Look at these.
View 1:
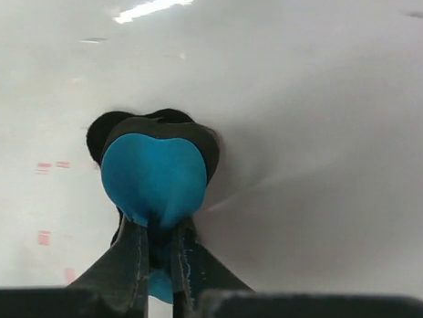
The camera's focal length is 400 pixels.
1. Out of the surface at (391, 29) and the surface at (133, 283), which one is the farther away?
The surface at (391, 29).
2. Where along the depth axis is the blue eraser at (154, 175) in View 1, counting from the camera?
11.3 cm.
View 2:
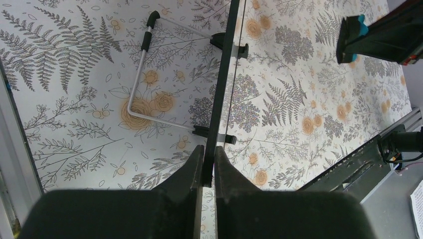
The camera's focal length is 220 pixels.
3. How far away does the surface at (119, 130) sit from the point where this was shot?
27.5 cm.
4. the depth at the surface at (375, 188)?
59.7 cm.
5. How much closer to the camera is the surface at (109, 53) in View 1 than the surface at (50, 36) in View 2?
12.3 cm.
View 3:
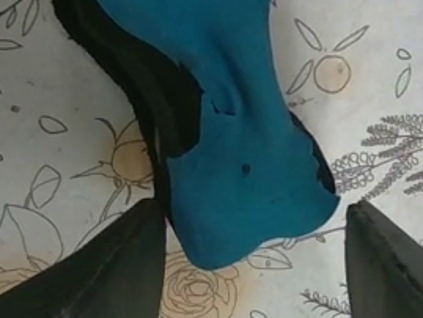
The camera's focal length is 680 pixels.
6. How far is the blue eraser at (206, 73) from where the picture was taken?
13.0 cm.
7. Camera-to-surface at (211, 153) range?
13.8 cm.
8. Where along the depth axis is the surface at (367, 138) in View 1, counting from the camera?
12.9 cm.
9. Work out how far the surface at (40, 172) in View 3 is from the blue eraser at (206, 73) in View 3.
4.8 cm.
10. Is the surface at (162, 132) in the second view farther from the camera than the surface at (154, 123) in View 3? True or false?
True.
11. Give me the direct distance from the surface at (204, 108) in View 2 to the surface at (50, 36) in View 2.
21.5 cm.
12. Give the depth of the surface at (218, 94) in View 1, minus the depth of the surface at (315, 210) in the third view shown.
-2.2 cm.
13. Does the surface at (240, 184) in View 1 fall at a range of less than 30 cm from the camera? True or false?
True.
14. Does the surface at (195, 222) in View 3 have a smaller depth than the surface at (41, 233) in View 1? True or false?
True.
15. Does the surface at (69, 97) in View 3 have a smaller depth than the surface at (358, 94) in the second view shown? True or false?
True.
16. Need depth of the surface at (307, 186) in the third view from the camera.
14.6 cm.
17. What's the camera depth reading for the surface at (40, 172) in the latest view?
15.4 cm.
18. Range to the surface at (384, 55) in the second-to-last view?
32.5 cm.
